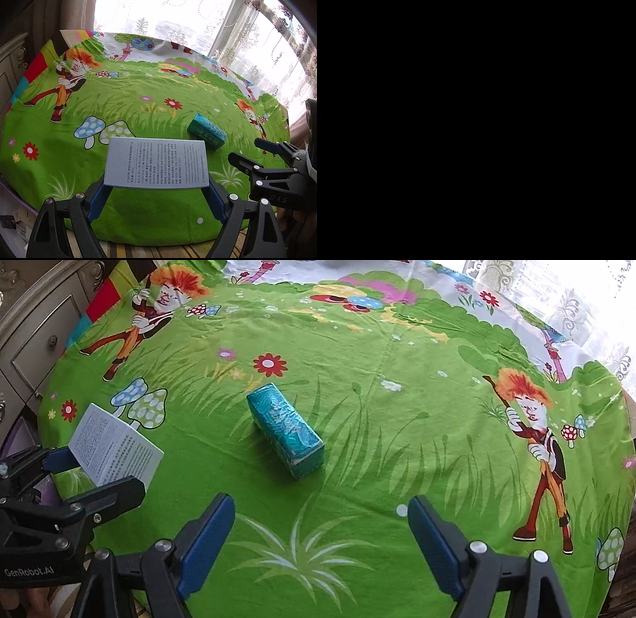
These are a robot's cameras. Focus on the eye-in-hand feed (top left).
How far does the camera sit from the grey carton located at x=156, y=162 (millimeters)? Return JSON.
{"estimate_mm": 93}

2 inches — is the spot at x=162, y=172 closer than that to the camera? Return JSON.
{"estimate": false}

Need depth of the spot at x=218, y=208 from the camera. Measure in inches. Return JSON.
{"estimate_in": 2.6}

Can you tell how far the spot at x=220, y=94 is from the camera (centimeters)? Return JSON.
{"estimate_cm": 35.0}

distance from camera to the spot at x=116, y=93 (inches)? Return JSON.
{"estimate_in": 9.2}

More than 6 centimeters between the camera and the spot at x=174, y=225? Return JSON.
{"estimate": true}

